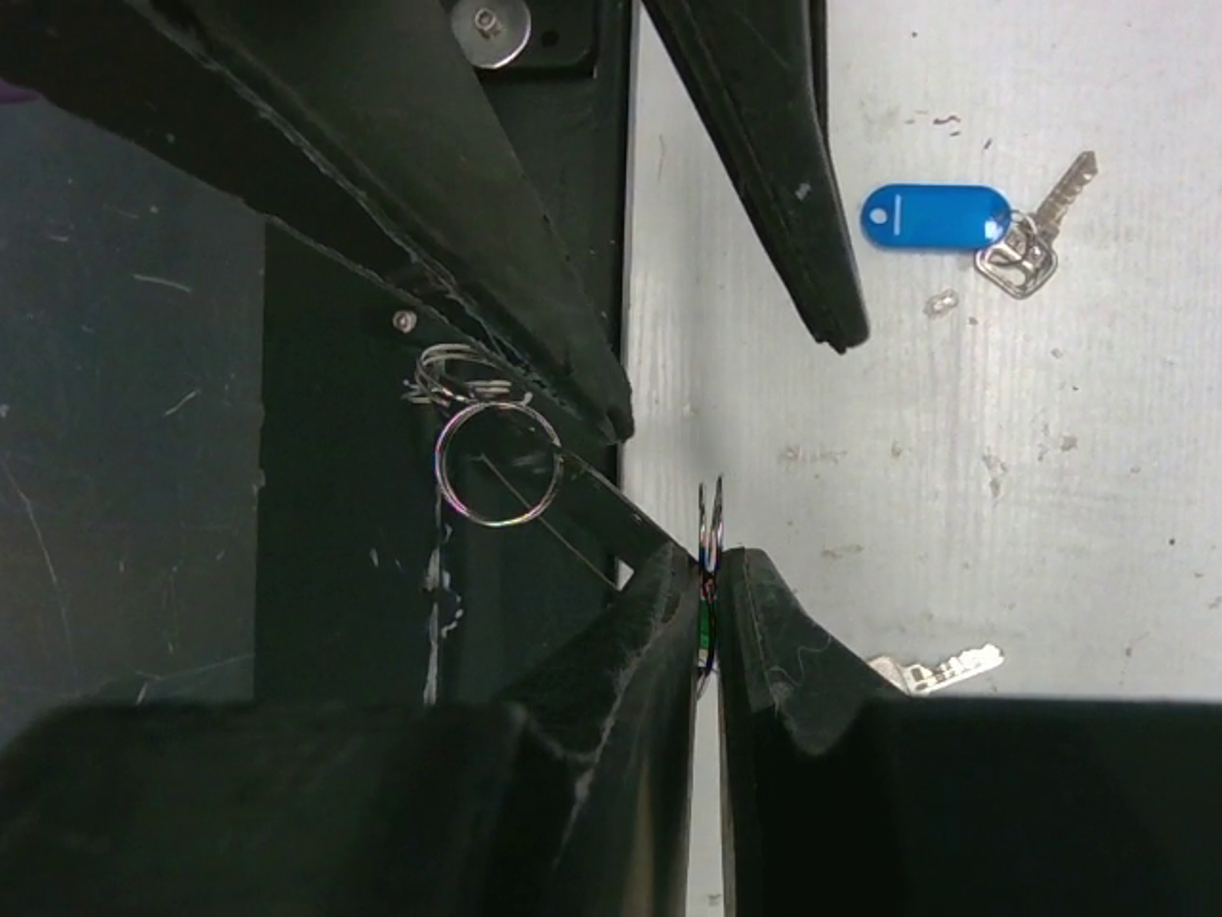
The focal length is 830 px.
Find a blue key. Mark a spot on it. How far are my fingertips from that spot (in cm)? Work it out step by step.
Where the fingertips would meet: at (706, 559), depth ≈ 14.9 cm
Blue key: at (917, 214), depth ≈ 27.8 cm
Forward = object depth - fingertip depth = 27.8 - 14.9 = 12.9 cm
Right of the fingertips ≈ 6.8 cm
Down from the fingertips ≈ -9.9 cm
Straight-line distance = √(forward² + right² + down²) = √(12.9² + 6.8² + (-9.9)²) = 17.6 cm
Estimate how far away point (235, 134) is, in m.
0.081
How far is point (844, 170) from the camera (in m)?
0.284
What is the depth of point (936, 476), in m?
0.281
